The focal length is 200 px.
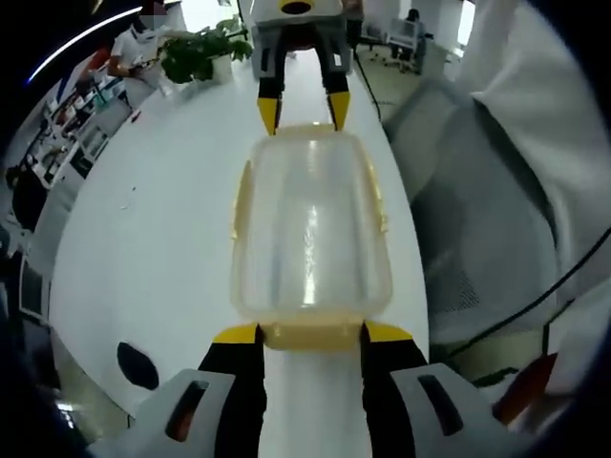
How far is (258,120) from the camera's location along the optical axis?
1.350 feet

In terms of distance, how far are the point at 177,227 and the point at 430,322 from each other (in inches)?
16.41

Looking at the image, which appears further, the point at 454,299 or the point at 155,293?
the point at 155,293

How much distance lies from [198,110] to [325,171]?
56.6 cm

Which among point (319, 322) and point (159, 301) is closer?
point (319, 322)

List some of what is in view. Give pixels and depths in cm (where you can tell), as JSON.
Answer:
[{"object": "black mouse", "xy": [138, 364]}, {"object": "yellow end latch", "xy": [311, 336], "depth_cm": 10.7}, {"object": "clear plastic container", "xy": [311, 229]}, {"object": "grey mesh chair", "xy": [477, 210]}, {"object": "potted plant", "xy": [195, 52]}, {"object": "white table", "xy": [153, 220], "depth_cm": 30.4}]

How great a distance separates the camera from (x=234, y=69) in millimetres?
667

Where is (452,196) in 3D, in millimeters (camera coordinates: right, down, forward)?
(209, -50, 244)

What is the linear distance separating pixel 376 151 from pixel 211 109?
48.9cm

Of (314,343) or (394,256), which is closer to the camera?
(314,343)

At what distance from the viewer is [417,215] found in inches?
12.02

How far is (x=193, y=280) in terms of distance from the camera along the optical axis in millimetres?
251

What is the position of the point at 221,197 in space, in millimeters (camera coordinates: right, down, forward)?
(-148, -55, 313)

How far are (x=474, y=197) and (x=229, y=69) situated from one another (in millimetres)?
859

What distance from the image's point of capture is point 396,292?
9.19 inches

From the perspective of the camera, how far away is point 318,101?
439 mm

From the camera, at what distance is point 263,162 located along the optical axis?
0.197 m

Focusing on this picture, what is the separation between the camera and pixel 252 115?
1.394 ft
